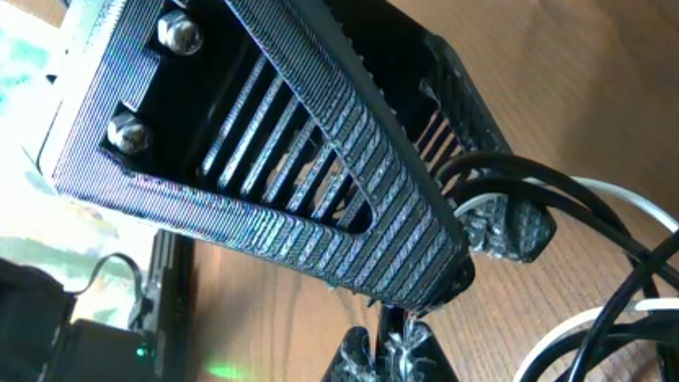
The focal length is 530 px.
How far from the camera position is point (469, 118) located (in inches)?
6.21

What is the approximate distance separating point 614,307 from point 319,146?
11.3 cm

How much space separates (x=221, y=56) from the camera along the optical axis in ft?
0.30

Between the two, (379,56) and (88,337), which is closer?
(379,56)

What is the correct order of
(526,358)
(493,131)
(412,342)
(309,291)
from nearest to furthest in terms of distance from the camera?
1. (412,342)
2. (493,131)
3. (526,358)
4. (309,291)

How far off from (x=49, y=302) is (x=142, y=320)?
101 mm

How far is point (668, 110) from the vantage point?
0.625 ft

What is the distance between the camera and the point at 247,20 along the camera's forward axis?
0.286 feet

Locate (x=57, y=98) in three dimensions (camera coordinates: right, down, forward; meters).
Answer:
(-0.050, -0.016, 0.097)

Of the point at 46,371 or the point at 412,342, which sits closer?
the point at 412,342

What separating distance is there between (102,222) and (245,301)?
2.535ft

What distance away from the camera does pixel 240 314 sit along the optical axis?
0.41m

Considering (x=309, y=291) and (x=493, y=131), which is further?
(x=309, y=291)

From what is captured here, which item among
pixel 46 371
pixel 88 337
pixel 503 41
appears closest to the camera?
pixel 503 41

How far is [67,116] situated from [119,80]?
0.46 inches

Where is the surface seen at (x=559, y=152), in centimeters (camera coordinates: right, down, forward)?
(9.6, -1.7, 22.4)

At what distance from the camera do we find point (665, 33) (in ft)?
0.67

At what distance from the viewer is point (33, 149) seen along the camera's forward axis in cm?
10.0

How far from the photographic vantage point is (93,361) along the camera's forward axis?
16.46 inches

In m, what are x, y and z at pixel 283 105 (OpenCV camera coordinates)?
(-0.009, -0.015, 0.093)

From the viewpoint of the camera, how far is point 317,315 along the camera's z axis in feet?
1.06

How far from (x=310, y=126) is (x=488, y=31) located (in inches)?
9.65

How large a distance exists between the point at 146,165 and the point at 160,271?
1.482 feet
